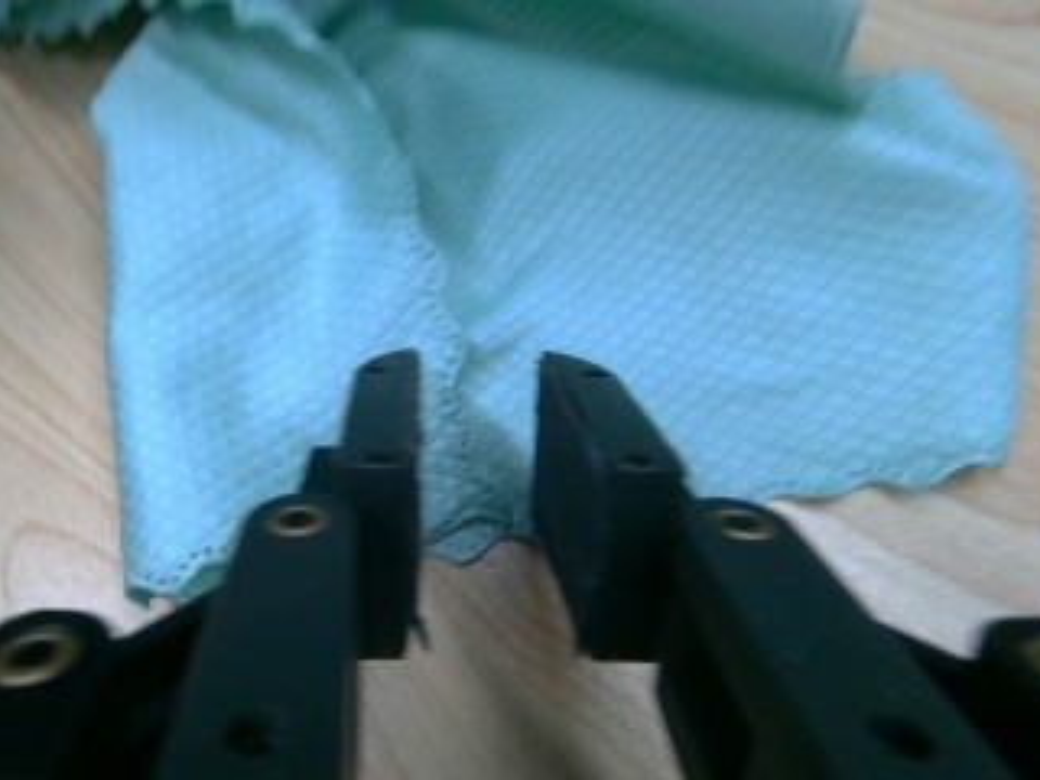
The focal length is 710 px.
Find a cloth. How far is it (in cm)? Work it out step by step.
Location: (706, 245)
Edges: (111, 307), (1028, 239)
Apparent span = √((1028 − 111)² + (307 − 239)²) = 920 px
True span ≈ 14.8 cm
Depth = focal length × true span ÷ apparent span = 710 × 14.8 ÷ 920 = 11.4 cm
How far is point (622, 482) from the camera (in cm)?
7.1
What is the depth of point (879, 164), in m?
0.115
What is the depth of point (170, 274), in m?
0.122
